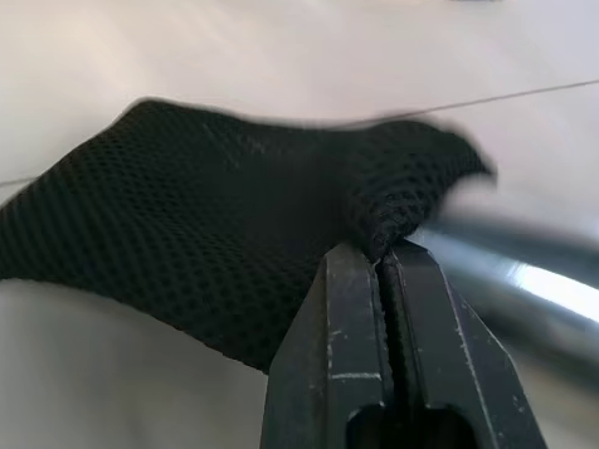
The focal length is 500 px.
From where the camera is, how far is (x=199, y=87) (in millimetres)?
241

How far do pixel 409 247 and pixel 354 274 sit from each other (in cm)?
1.5

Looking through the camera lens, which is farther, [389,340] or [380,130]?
[380,130]

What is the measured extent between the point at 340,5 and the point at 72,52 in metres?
0.181

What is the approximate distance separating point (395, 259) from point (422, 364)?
0.021 meters

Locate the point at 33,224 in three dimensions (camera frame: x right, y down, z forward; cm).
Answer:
(-7.2, 0.0, 13.8)

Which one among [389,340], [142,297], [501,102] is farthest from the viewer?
[501,102]

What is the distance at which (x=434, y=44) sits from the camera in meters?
0.335

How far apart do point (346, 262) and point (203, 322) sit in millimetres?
42

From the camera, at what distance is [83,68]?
0.749 ft

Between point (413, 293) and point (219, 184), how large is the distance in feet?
0.322

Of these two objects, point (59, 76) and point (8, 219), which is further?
point (59, 76)

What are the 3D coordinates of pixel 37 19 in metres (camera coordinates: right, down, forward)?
(-0.126, -0.099, 0.242)

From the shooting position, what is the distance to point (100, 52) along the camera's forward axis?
23.9 cm

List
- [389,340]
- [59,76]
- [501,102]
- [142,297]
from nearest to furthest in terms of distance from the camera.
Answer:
[389,340]
[142,297]
[59,76]
[501,102]

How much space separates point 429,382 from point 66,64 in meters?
0.227

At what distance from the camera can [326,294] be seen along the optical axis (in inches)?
2.77

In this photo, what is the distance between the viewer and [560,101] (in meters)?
0.333

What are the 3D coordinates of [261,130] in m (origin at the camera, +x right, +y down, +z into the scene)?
(-0.013, -0.034, 0.178)

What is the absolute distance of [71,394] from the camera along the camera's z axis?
0.458 feet

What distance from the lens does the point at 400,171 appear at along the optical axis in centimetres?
9.5

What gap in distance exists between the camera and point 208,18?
0.921 ft

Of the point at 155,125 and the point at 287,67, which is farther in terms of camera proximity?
the point at 287,67
